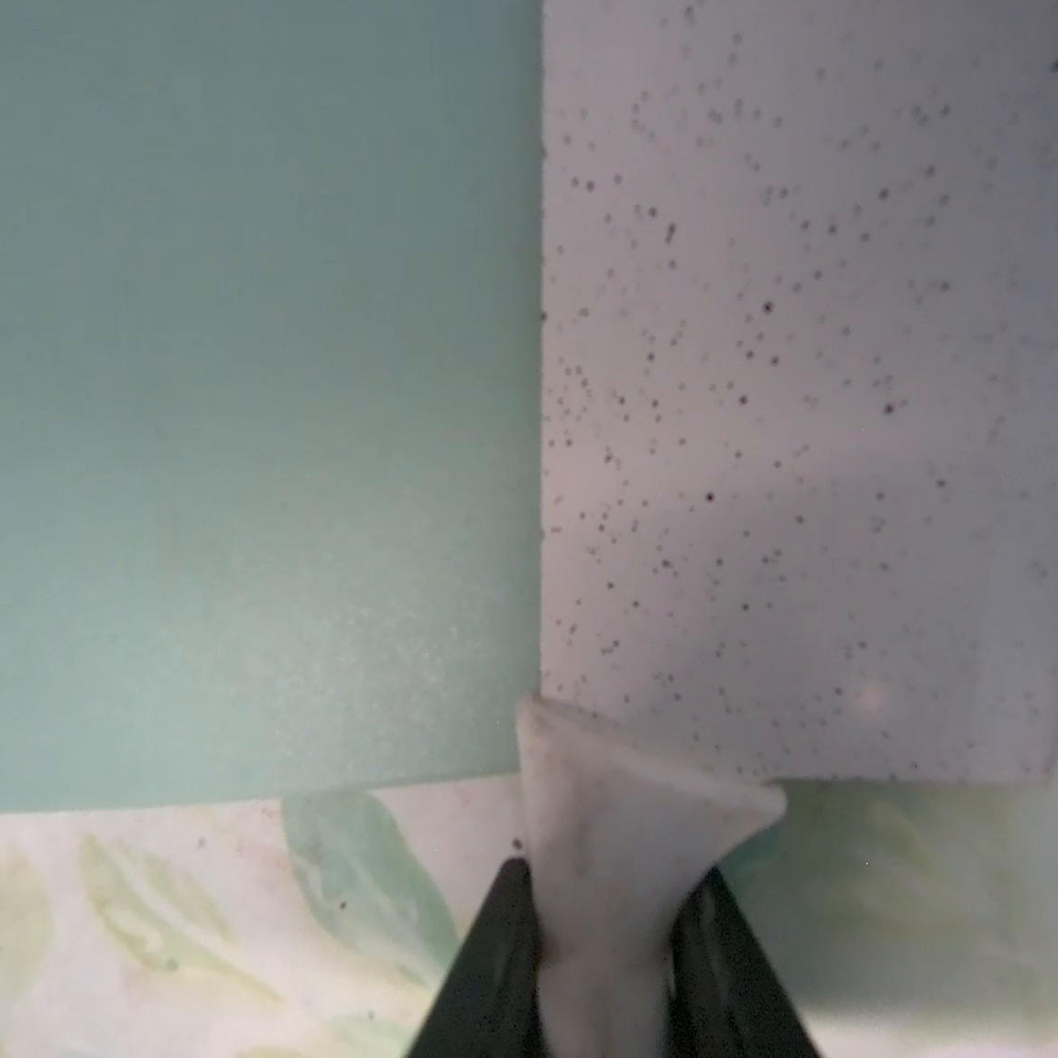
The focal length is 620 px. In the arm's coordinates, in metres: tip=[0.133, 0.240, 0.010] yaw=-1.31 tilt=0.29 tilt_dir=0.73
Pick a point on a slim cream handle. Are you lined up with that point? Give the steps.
Slim cream handle: at (600, 857)
Spot straight below the gripper: (591, 874)
Offset right in the image: about 0.002 m
Offset up in the image: about 0.013 m
Image right, in the arm's axes = (cos(yaw), sin(yaw)) = (cos(-1.31), sin(-1.31)) = (0.258, -0.966)
Image up, in the arm's axes = (-sin(yaw), cos(yaw)) = (0.966, 0.258)
Move = offset right * image right + offset up * image up = 0.002 * (0.258, -0.966) + 0.013 * (0.966, 0.258) = (0.013, 0.001) m
New position = tip + move = (0.133, 0.240) + (0.013, 0.001) = (0.146, 0.241) m
Distance to move = sqrt(0.013^2 + 0.001^2) = 0.013 m
Lined up (within 0.02 m)? 0.013 < 0.02, so yes
